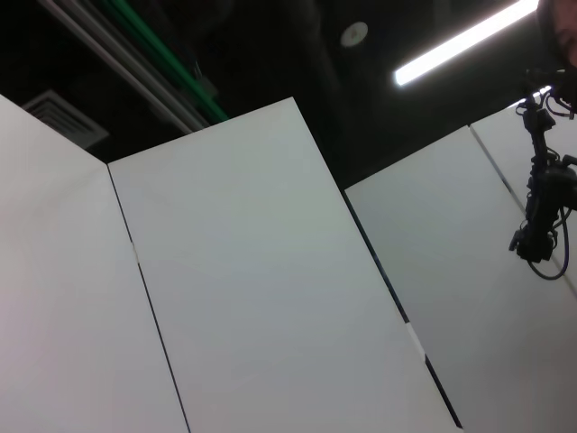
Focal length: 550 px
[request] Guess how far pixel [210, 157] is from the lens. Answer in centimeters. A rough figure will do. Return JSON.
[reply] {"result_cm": 107}
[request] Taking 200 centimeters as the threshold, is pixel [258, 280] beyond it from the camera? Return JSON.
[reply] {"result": false}
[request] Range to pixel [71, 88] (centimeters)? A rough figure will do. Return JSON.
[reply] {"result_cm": 275}
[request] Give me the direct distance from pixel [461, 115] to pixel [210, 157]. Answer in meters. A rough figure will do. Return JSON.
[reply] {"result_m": 4.10}
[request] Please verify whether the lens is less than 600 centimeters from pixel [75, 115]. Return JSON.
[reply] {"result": true}
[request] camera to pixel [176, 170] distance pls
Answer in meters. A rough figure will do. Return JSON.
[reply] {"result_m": 1.06}
